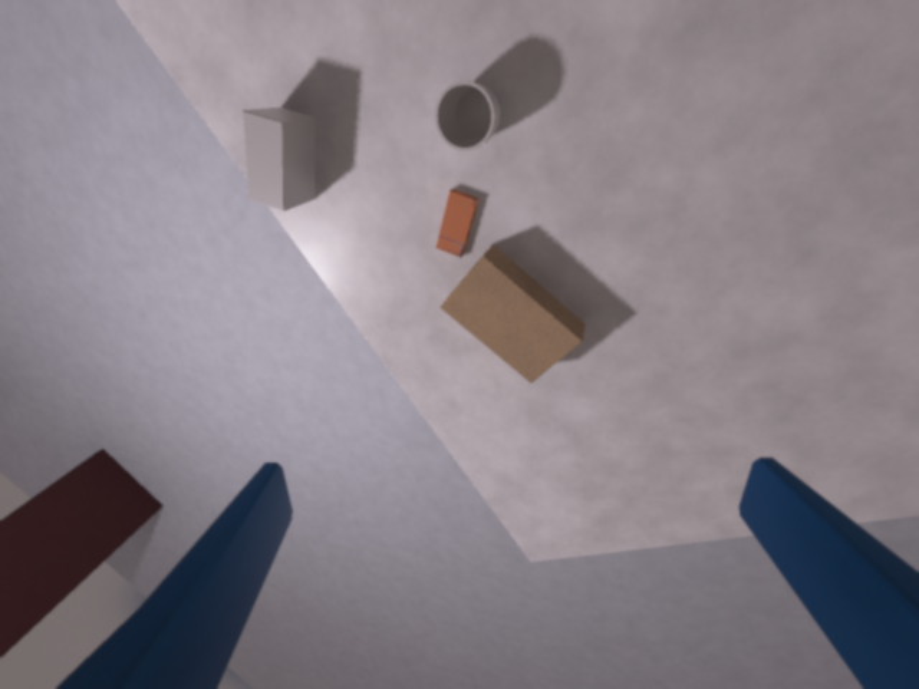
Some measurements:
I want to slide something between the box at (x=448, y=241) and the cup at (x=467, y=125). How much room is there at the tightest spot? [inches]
1.8 inches

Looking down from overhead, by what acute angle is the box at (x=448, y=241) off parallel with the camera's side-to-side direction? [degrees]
75°

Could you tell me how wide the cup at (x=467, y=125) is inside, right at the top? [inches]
1.8 inches

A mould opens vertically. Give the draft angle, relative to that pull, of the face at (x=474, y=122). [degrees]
90°

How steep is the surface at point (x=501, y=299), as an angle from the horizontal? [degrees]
0°

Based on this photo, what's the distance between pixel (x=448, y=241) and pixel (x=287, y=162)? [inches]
6.8 inches

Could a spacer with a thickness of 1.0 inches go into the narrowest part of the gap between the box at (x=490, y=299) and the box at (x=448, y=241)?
no

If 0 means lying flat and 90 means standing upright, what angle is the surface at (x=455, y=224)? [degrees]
0°

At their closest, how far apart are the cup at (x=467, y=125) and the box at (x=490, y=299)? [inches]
3.7 inches

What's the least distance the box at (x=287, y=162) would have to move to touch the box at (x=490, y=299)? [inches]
7.2 inches

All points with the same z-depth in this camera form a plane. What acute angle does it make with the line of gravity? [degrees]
55°

